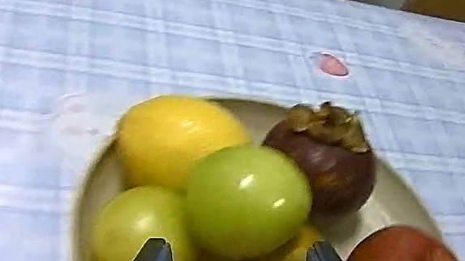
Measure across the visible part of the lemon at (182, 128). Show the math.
Real size ≈ 5.0 cm
Opposite edges: (124, 172), (216, 104)
Apparent size = √((216 - 124)² + (172 - 104)²) = 114 px
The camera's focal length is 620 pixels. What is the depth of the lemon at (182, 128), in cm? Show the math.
Depth = focal length × real size / apparent size = 620 × 5.0 / 114 = 27.2 cm
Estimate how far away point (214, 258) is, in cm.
23.6
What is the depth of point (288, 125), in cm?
29.0
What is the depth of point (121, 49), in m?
0.364
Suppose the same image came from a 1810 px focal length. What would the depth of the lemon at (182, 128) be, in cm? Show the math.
Depth = focal length × real size / apparent size = 1810 × 5.0 / 114 = 79.4 cm
